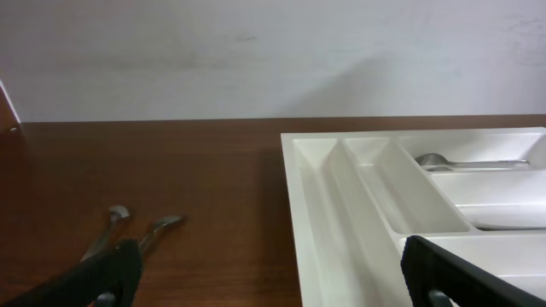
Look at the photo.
Query: Scanning the gripper left-to-right across the camera view, does it line up with the utensil near [120, 213] after or before crossing where it is now?
Result: before
Query: After mirroring the image top-to-bottom, on which side of the gripper, right or left, would the utensil near [120, 213] sit?
Result: left
Query: Starting from the middle of the photo, should the arm slide right or left to avoid the tray near [368, 200]?
Result: left
